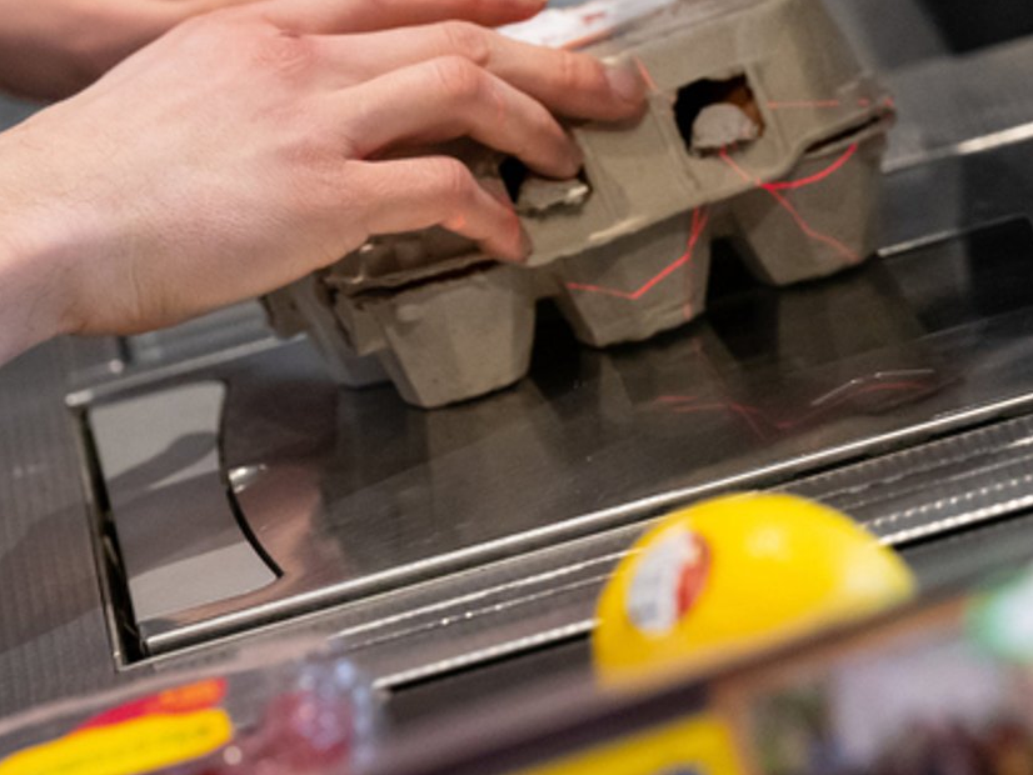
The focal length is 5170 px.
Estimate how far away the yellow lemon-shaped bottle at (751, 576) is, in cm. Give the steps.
Endpoints: (591, 658), (900, 557)
Real size ~ 6.7 cm
Size in the image = sqrt((900 - 591)**2 + (658 - 557)**2) = 325 px
Depth = focal length * real size / size in the image = 5170 * 6.7 / 325 = 106.6 cm
